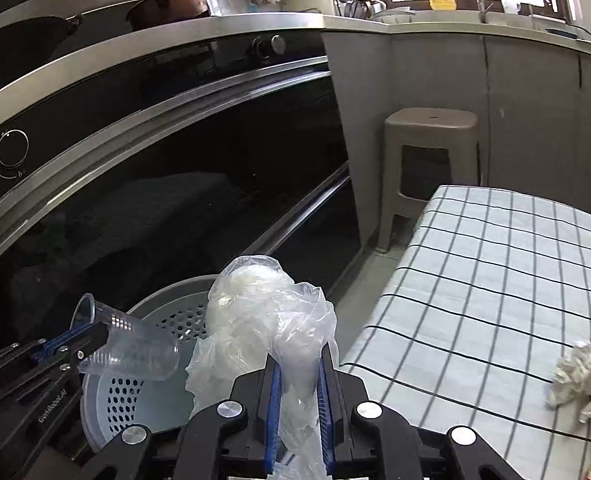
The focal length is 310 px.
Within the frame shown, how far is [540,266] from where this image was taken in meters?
0.284

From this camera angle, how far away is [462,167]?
29.85 inches

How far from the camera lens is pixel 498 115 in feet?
2.766

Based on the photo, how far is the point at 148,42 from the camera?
0.304 m

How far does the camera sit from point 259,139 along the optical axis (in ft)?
1.723

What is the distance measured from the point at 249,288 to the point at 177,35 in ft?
1.305

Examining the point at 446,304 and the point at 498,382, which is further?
the point at 446,304

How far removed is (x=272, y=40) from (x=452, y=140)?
1.804 ft

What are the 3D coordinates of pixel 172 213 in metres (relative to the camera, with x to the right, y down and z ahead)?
(-0.176, -0.042, 0.416)

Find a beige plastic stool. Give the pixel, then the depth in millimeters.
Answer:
[432, 156], 793 millimeters

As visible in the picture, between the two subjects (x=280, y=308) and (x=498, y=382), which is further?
(x=498, y=382)

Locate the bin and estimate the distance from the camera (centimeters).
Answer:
[157, 404], 34.2 centimeters

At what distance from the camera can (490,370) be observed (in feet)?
0.679

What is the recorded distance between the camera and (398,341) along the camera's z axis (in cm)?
26.1

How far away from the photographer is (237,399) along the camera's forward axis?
0.079 m

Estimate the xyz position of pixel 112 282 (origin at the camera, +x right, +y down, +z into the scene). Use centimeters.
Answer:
(-24.4, 4.9, 35.1)

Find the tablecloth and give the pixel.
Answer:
(494, 280)

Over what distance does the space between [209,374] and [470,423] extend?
199mm

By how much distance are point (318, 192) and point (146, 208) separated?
423mm

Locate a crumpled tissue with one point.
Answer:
(573,379)
